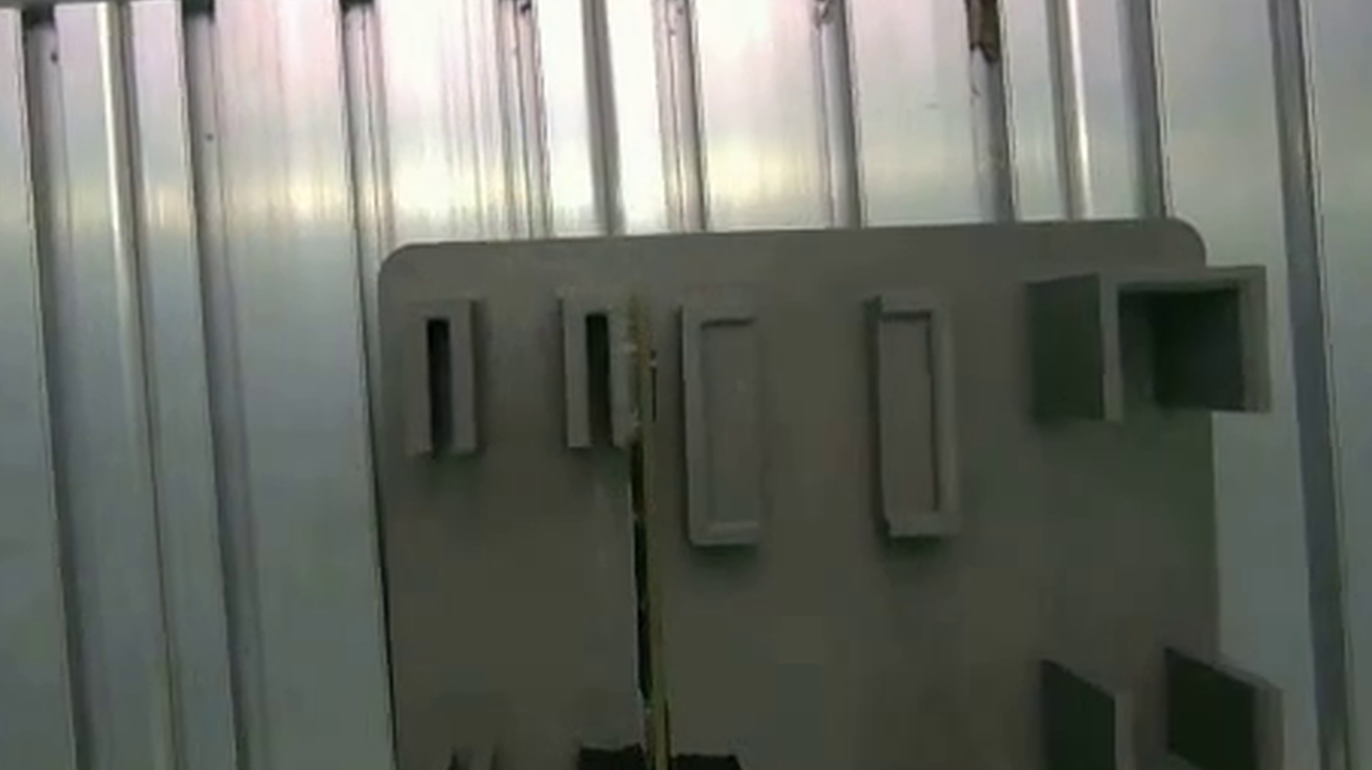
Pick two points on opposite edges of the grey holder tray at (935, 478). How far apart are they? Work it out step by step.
True size: about 20.5 cm
Opposite edges: (392, 617), (1213, 588)
Size in the image = sqrt((1213 - 392)^2 + (617 - 588)^2) = 822 px
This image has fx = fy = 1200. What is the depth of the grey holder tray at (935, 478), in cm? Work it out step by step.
Distance from the camera = focal length * true size / size in the image = 1200 * 20.5 / 822 = 29.9 cm
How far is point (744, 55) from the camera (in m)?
0.304
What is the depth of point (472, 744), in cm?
29.3
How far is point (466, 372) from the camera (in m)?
0.281
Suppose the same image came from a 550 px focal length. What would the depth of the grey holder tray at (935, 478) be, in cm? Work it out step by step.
Distance from the camera = focal length * true size / size in the image = 550 * 20.5 / 822 = 13.7 cm
